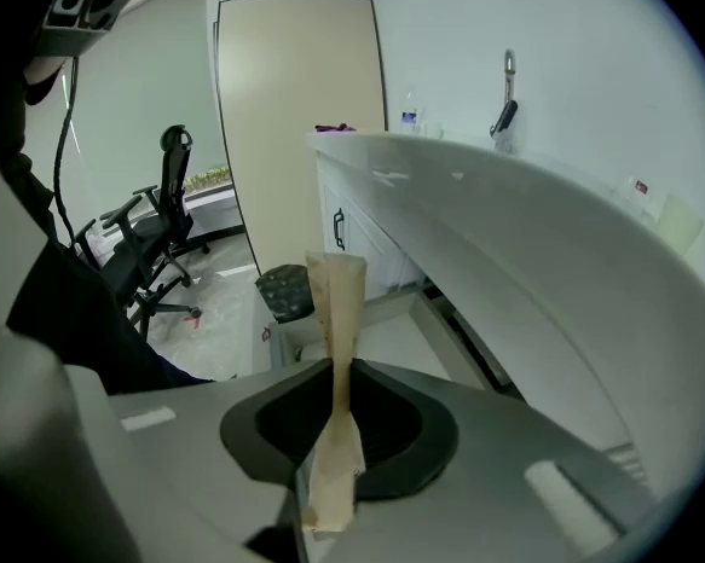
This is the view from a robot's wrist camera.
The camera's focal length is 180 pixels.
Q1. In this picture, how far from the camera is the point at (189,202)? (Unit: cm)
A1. The picture puts the point at (189,202) at a depth of 138.3 cm.

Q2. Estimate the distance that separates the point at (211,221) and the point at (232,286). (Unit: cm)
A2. The point at (211,221) and the point at (232,286) sit about 86.1 cm from each other.

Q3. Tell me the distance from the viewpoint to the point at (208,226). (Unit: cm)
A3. The point at (208,226) has a depth from the camera of 145.3 cm.

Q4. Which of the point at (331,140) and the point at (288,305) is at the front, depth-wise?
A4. Out of the point at (331,140) and the point at (288,305), closest to the camera is the point at (331,140).

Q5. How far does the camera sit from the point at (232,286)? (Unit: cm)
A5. The point at (232,286) lies at roughly 113.8 cm from the camera.

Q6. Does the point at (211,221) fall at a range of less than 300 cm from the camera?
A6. Yes.

